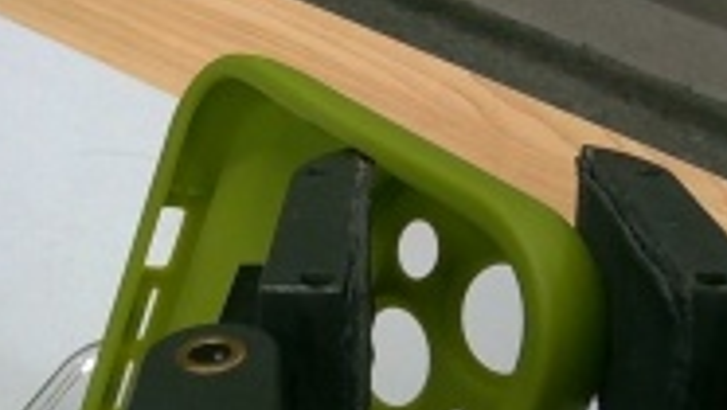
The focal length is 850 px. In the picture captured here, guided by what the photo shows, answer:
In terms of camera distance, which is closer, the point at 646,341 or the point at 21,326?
the point at 646,341

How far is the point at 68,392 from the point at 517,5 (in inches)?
50.91

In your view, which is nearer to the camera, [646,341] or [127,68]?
[646,341]

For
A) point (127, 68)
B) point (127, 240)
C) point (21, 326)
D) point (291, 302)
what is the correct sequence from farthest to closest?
point (127, 68) > point (127, 240) > point (21, 326) > point (291, 302)

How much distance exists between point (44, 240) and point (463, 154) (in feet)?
0.499

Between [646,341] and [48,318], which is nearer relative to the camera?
[646,341]

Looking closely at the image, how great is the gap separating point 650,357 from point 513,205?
0.072 feet

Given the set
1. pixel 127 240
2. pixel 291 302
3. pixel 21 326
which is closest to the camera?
pixel 291 302

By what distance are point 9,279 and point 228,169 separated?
9.9 cm

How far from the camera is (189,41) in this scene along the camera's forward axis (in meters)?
0.346

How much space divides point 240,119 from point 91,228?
0.101 metres

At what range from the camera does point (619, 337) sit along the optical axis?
8.5 cm

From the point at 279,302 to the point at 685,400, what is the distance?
0.036m

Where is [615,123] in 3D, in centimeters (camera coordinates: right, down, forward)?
(38.2, -12.4, 126.2)

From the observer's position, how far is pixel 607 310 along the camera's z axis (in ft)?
0.288

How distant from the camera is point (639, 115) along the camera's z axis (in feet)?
4.200

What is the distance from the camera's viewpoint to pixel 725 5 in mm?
1486

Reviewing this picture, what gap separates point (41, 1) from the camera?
13.77 inches

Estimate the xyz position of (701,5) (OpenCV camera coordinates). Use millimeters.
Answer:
(607, -357, 1477)

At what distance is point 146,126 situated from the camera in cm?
28.5

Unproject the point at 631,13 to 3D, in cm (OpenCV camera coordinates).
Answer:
(46.5, -33.2, 143.6)

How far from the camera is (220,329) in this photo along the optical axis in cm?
7.3

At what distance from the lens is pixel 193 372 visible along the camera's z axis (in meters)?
0.067
